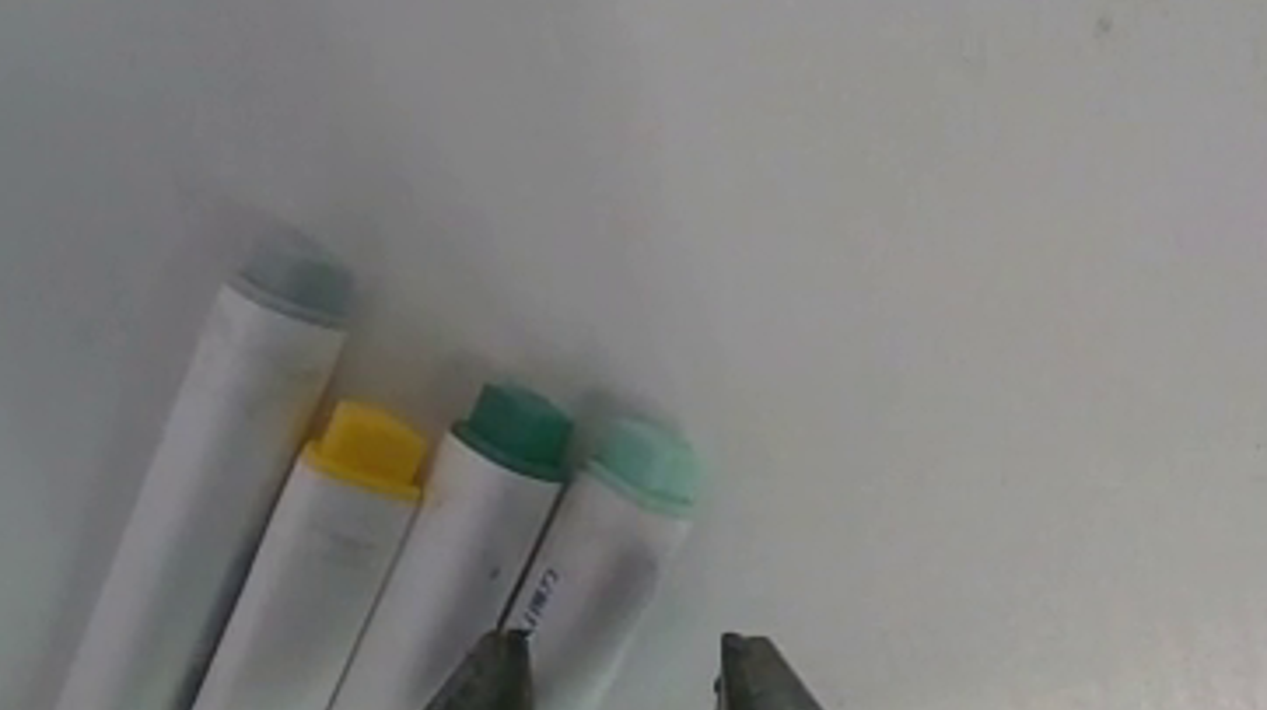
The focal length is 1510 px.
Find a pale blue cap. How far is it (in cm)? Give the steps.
Location: (292, 278)
Edge pixels: (251, 252), (351, 302)
Apparent span = sqrt((351 - 251)^2 + (302 - 252)^2) = 112 px
True span: about 1.1 cm
Depth = focal length * true span / apparent span = 1510 * 1.1 / 112 = 14.8 cm
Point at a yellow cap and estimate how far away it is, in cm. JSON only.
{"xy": [372, 449], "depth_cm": 15.0}
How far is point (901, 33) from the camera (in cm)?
15.5
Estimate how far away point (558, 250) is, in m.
0.156
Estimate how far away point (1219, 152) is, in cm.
15.9
